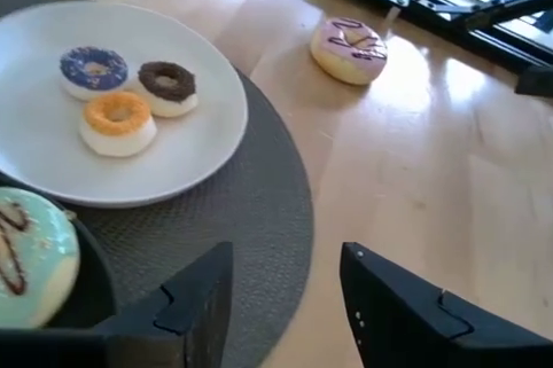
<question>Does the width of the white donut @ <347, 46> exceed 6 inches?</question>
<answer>no</answer>
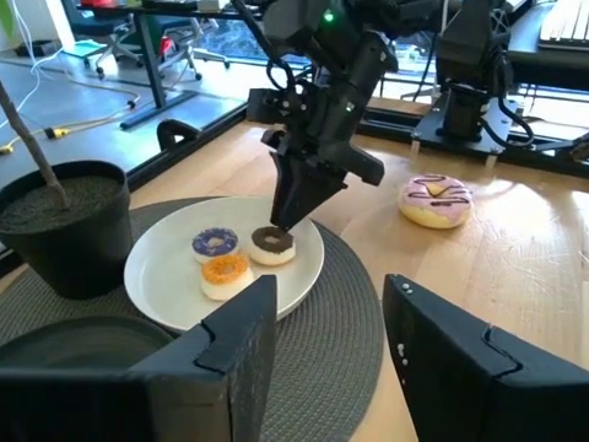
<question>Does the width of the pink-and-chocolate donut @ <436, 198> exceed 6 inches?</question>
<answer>no</answer>
